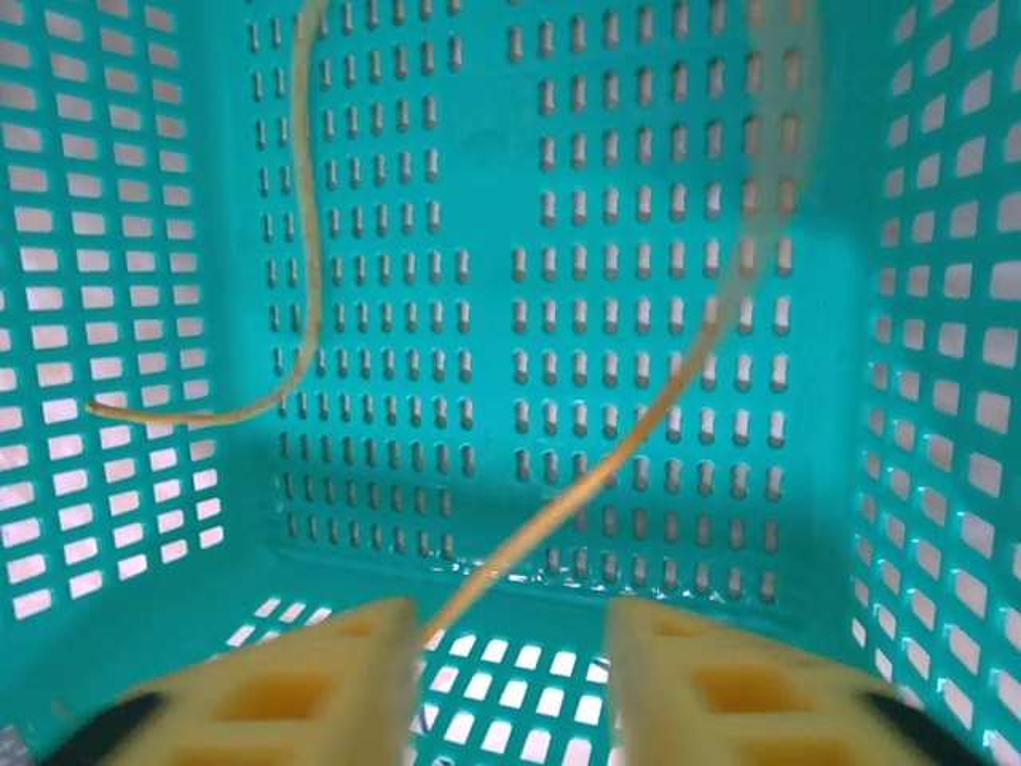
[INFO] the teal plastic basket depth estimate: 18 centimetres
